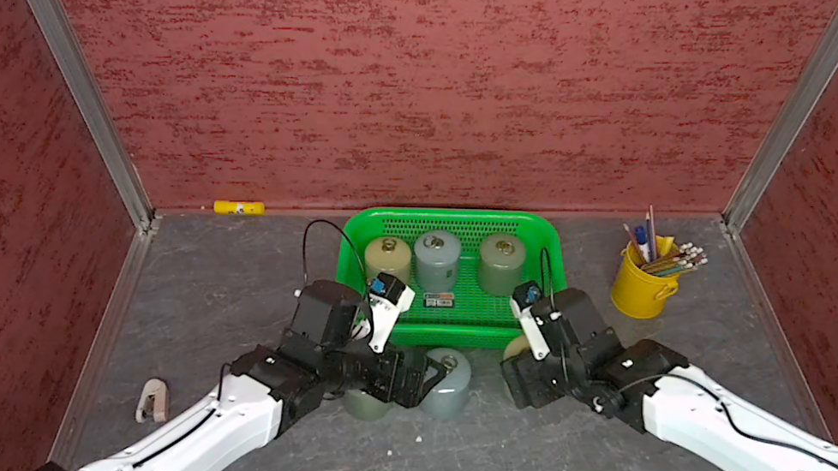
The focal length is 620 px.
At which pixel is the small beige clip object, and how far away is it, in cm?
(153, 393), 96.0 cm
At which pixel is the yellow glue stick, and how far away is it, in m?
(243, 207), 1.243 m
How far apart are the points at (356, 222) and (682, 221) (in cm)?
64.9
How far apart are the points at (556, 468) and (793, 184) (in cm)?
66.8
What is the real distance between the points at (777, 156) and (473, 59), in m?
0.595
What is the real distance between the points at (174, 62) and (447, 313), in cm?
61.7
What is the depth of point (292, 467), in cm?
91.1
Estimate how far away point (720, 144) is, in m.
1.145
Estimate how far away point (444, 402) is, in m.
0.940
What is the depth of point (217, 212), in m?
1.245
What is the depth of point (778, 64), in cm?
102.0
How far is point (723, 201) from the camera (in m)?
1.255
